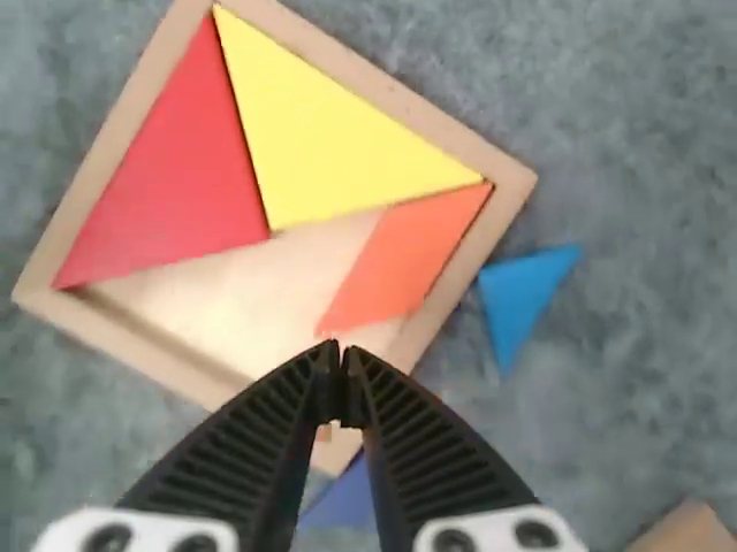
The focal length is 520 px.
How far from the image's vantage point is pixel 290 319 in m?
0.17

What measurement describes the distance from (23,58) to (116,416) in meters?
0.12

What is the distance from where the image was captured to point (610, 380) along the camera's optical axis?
18.4 centimetres

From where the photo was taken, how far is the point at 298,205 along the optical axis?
0.541 feet

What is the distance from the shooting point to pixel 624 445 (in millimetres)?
188

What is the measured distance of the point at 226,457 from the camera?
0.09 meters

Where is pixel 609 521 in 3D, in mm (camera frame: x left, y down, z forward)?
(-90, 92, 192)

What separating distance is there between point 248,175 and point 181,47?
4.2cm

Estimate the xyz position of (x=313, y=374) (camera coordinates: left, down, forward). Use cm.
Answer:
(1.0, 2.2, 11.2)

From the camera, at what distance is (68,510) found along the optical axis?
0.19m

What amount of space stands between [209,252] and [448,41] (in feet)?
0.33

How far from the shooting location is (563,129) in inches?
6.77

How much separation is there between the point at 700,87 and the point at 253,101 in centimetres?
14.4

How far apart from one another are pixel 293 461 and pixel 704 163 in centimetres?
16.5

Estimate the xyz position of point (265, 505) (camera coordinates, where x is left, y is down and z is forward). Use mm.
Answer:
(15, 36, 81)

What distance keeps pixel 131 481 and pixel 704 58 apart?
0.792 feet

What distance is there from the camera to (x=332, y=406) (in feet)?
0.39

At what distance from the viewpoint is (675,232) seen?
17.8 centimetres
